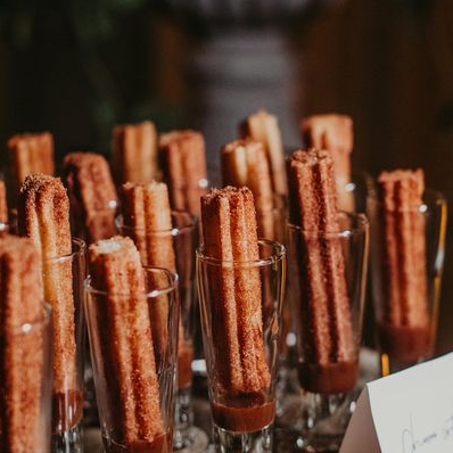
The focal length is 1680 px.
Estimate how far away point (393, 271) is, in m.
0.719
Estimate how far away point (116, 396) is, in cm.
60.3
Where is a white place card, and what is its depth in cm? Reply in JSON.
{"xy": [447, 425], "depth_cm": 65.3}
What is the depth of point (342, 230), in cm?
67.7
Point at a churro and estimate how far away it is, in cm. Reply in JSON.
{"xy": [57, 285], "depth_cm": 63.0}
